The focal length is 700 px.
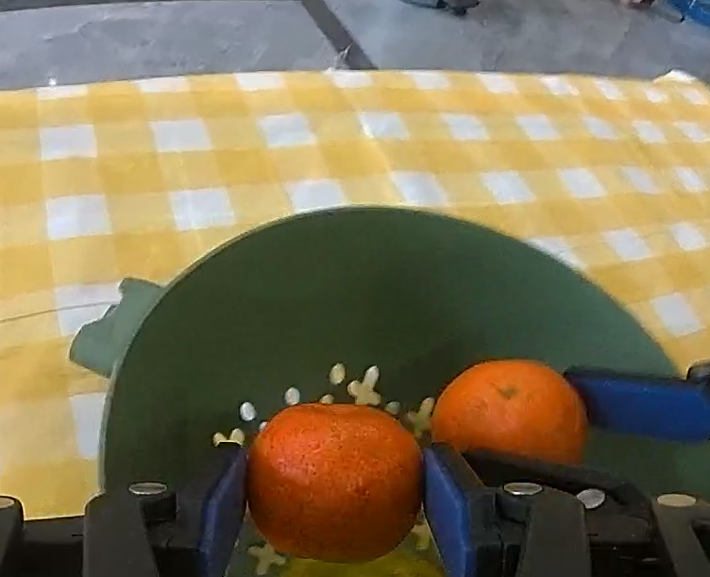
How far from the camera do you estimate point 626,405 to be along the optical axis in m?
0.194

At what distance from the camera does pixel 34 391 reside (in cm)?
24.8

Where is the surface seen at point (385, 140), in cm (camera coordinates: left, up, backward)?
(-1.8, 8.8, -41.1)

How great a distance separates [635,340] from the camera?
0.793 ft

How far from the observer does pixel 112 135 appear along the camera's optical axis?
1.157 ft

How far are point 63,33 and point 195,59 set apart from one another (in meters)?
0.249

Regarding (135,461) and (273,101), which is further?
(273,101)

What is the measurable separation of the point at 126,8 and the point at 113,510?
1311 mm

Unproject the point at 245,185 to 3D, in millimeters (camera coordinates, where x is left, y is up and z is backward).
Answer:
(56, 52, -354)

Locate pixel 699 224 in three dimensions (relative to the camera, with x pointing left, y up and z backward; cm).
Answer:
(-24.0, 4.5, -45.0)

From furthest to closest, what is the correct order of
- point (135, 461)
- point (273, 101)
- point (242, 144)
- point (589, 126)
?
point (589, 126)
point (273, 101)
point (242, 144)
point (135, 461)

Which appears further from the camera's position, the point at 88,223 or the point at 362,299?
the point at 88,223

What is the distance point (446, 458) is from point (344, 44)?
1275 mm

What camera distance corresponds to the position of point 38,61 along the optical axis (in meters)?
1.048

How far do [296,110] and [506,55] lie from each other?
1189mm

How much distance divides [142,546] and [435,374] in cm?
20.8

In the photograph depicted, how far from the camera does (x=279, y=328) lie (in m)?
0.243

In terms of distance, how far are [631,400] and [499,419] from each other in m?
0.042

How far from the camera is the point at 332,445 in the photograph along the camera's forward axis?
0.139 m

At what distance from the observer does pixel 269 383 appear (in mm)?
253

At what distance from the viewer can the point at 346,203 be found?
1.200 ft

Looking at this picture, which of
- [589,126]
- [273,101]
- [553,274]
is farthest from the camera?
[589,126]

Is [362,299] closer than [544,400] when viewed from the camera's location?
No
